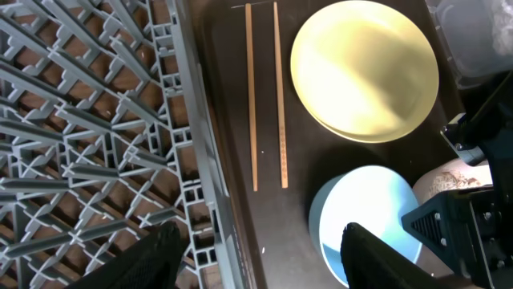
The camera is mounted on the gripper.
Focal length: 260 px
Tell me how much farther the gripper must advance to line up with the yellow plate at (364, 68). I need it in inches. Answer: 10.8 in
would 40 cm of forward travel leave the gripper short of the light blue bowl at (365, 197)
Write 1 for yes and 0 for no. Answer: 0
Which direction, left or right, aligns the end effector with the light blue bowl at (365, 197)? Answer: right
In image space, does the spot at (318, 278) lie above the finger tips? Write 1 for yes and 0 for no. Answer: 0
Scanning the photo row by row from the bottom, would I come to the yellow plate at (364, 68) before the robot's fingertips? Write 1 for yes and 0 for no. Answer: 0
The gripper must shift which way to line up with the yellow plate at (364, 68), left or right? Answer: right
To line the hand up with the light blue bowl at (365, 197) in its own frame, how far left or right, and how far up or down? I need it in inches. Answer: 4.5 in to the right; 3.9 in down
